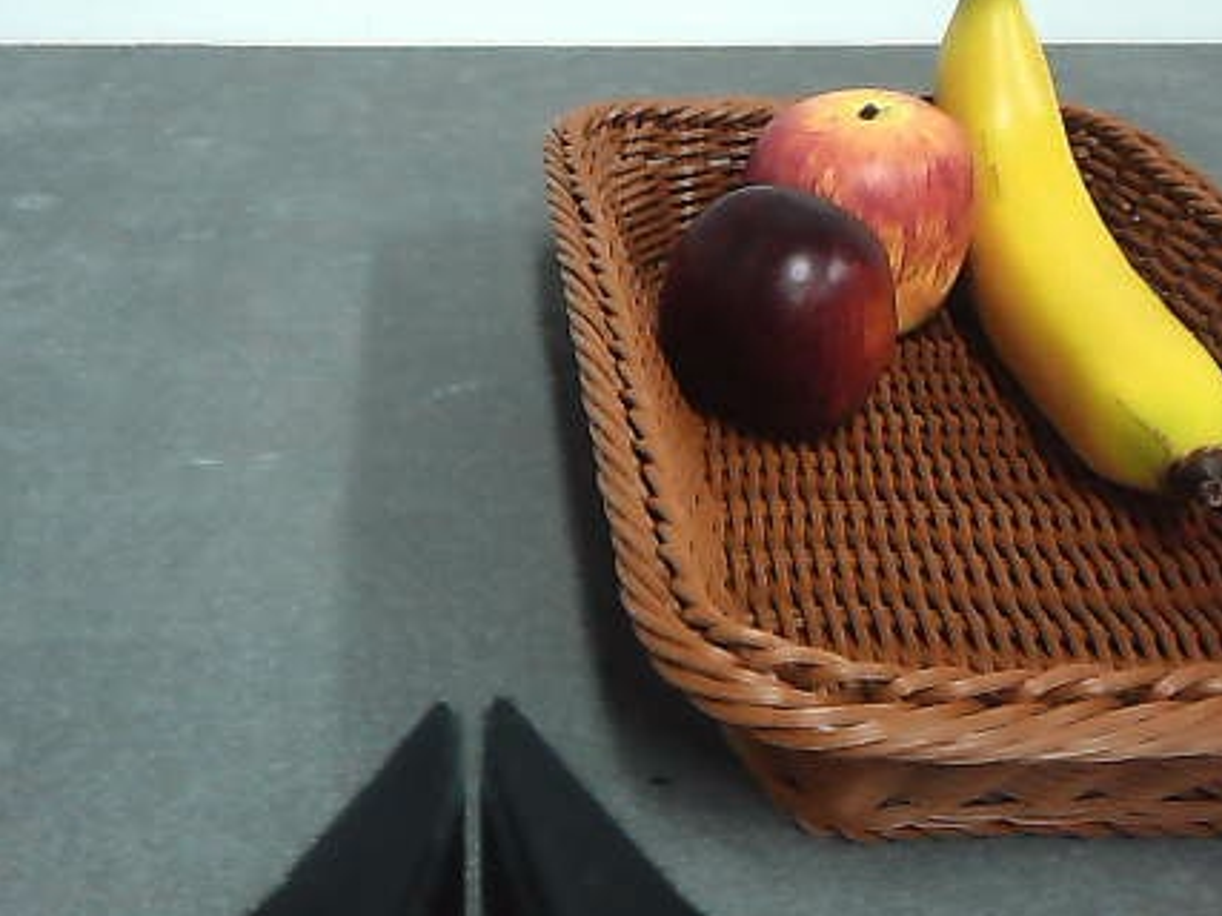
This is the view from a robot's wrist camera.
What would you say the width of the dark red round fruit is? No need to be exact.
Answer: 0.06 meters
